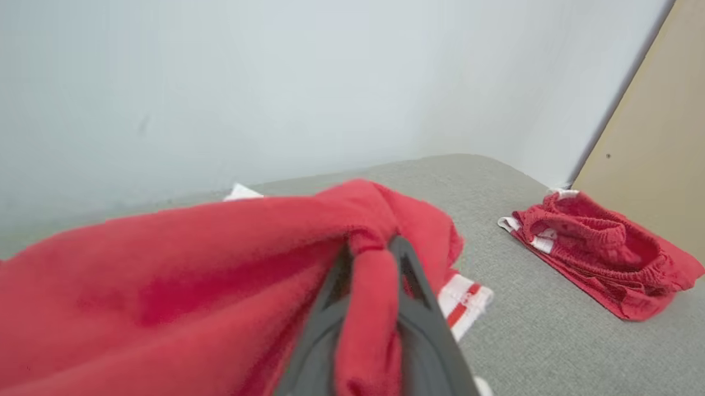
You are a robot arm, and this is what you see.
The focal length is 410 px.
Input: Tell me how far into the scene point <203, 69> sits, measured from the camera.
Output: The depth is 432 mm.
Input: which is deeper point <296, 30> or point <599, 361>
Output: Point <296, 30> is deeper.
Input: At what distance from the camera does point <191, 44> appear?
Output: 412 mm or so.
Input: Say which is nearer to the lens: point <12, 168> or point <217, 123>.
Output: Point <12, 168>.
Input: How far back from the lens is point <477, 319>?
Output: I'd say 266 mm.
